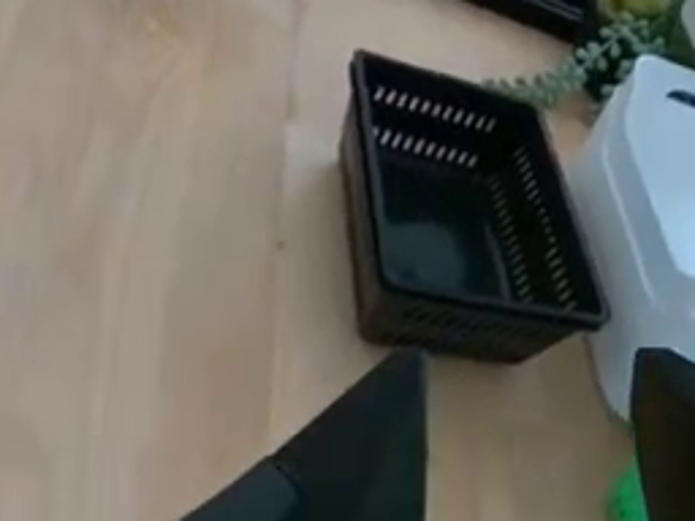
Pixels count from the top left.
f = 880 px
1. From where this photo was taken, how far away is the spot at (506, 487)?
37.0 cm
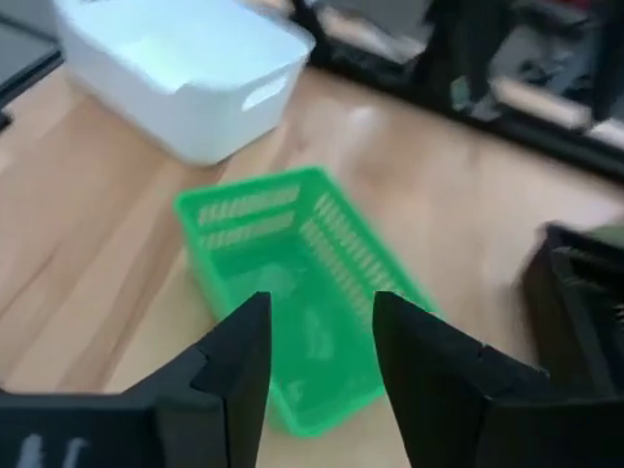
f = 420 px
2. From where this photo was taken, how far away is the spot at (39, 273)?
23.8 cm
